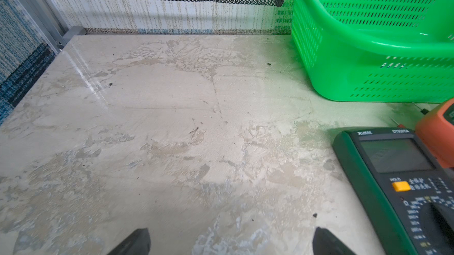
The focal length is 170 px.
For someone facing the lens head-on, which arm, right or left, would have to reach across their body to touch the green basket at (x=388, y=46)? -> Right
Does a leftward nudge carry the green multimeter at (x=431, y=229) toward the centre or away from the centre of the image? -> Toward the centre
